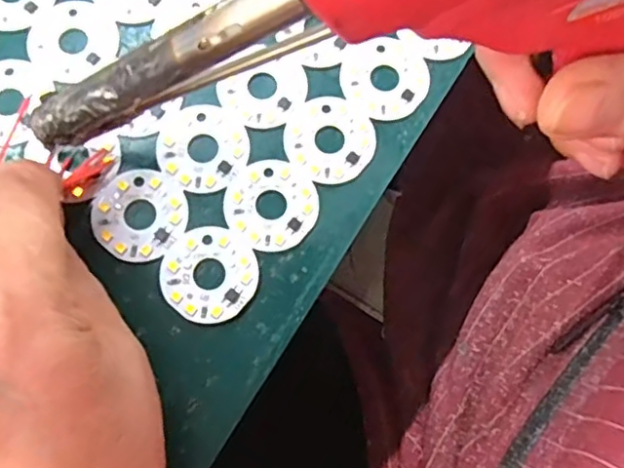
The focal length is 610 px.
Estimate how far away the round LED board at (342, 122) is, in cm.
20.9
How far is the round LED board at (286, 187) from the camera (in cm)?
20.3
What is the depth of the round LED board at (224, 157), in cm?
20.6
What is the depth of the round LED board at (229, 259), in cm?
19.8
